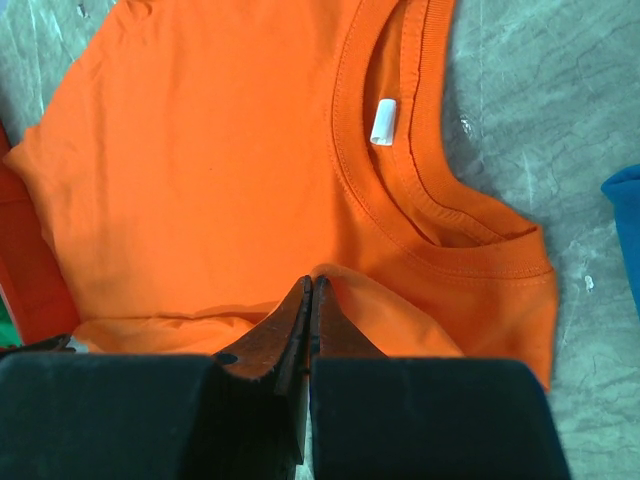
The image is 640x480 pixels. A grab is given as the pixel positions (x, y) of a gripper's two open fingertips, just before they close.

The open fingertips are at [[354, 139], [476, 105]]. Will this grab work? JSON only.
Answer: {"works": true}

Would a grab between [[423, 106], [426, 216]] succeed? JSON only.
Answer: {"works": false, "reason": "slips"}

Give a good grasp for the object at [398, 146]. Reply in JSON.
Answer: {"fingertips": [[384, 189], [473, 131]]}

